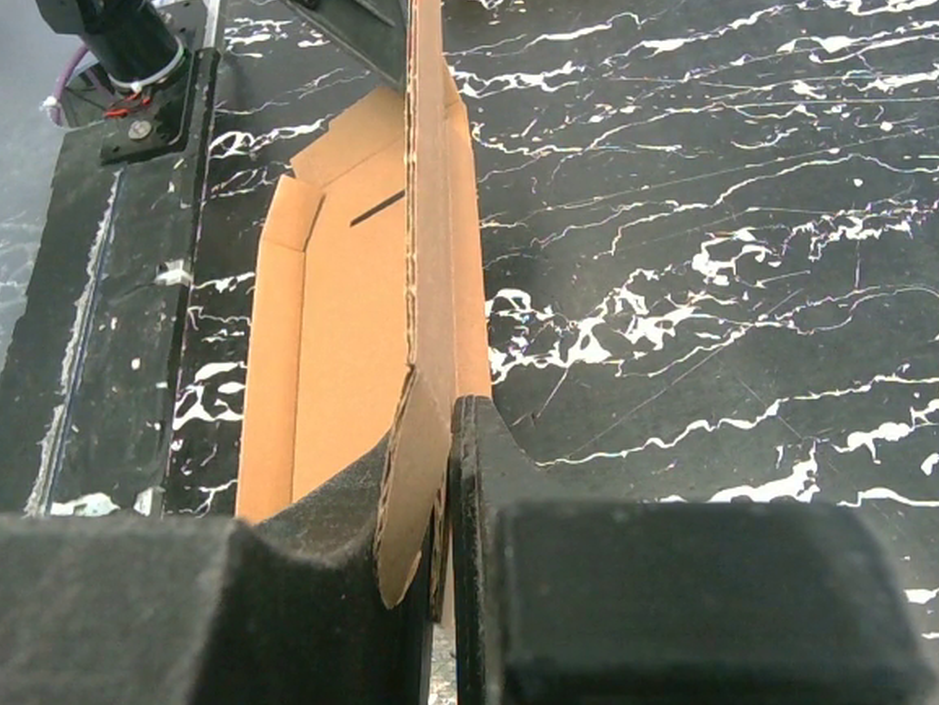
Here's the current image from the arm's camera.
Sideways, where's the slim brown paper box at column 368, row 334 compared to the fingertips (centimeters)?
5 centimeters to the left, more or less.
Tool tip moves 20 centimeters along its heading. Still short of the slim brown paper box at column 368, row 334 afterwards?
no
